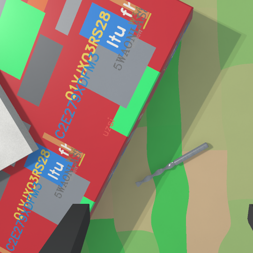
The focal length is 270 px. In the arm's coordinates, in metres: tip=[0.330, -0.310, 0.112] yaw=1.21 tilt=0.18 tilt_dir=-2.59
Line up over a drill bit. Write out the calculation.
Drill bit: pixel (175, 163)
Going straight down, the gripper lands at: (175, 156)
Gap right in the image ≈ -0.001 m
Gap up in the image ≈ -0.004 m
Image right, in the arm's axes = (cos(yaw), sin(yaw)) = (cos(1.21), sin(1.21)) = (0.353, 0.936)
Image up, in the arm's axes = (-sin(yaw), cos(yaw)) = (-0.936, 0.353)
Move = gap right · image right + gap up · image up = -0.001 · (0.353, 0.936) + (-0.004) · (-0.936, 0.353) = (0.003, -0.002) m
Target = tip + move = (0.330, -0.310) + (0.003, -0.002) = (0.333, -0.312) m
Length of the move = √(0.003² + (-0.002)²) = 0.004 m
Lined up already (within 0.02 m)? 0.004 < 0.02, so yes
